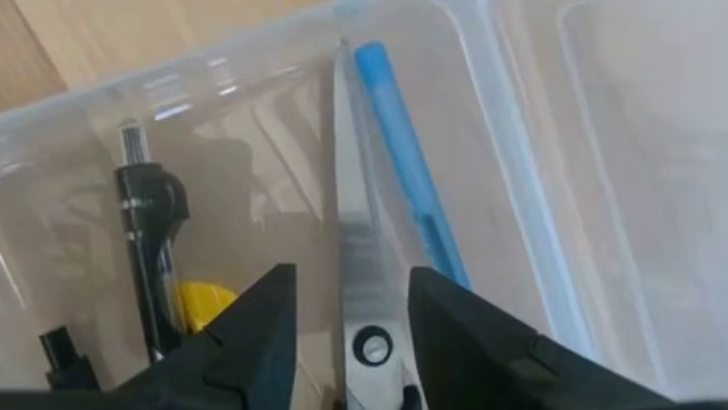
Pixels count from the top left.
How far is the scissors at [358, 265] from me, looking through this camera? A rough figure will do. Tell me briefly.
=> 14 centimetres or so.
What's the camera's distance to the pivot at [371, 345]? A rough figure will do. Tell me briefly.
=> About 14 centimetres.
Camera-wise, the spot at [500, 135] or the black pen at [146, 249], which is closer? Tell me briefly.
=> It looks like the black pen at [146, 249] is nearer.
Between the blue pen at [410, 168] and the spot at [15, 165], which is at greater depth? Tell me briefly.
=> The blue pen at [410, 168] is the farther one.
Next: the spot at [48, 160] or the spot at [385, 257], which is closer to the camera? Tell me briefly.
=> Pretty sure it's the spot at [48, 160].
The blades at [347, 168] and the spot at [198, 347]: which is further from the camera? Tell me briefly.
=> The blades at [347, 168].
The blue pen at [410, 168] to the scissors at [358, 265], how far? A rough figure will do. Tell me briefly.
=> Best guess: 3 centimetres.
